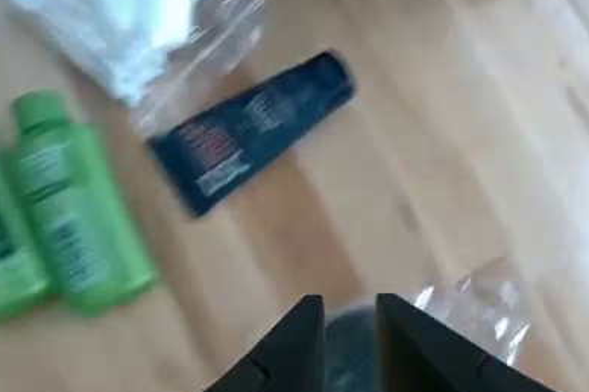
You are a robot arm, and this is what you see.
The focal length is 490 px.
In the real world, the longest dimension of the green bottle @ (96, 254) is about 4 in.
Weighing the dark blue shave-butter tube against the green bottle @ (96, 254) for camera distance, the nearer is the green bottle.
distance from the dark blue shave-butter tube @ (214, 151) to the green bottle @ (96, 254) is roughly 3 in
